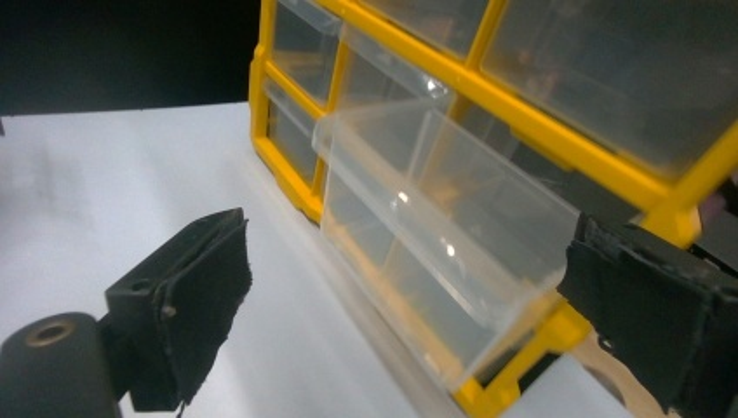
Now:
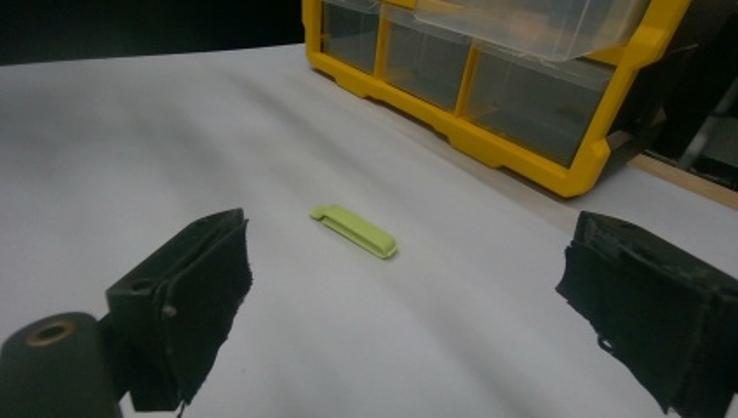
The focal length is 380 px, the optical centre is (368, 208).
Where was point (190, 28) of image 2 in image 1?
[127, 78]
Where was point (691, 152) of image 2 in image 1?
hidden
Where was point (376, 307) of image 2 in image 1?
out of view
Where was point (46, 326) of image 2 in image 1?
on the gripper
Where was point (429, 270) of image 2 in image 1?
out of view
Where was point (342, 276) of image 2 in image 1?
out of view
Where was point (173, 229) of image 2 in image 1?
out of view
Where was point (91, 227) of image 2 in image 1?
out of view
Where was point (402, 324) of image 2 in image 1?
out of view
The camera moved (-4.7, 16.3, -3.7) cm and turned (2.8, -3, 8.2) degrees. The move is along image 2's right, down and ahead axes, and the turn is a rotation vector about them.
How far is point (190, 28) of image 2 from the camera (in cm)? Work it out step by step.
Match in image 1: (127, 78)
Lens distortion: small
With the camera's turn undone = (127, 78) rotated by (-2.8, 3, -8.2) degrees = (143, 135)
Shift in y = 135 - 28 = 107 px
Pixels from centre = 135 - 208 = -73 px
Depth = (focal length * move down - pixels from centre * move ahead) / shift = (380 * 16.3 - (-73) * (-3.7)) / 107 = (6194 - 270.1) / 107 = 5923.9 / 107 = 55.4 cm
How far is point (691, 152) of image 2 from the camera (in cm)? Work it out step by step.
Match in image 1: hidden, so can't triangulate
Depth ~ 133.2 cm
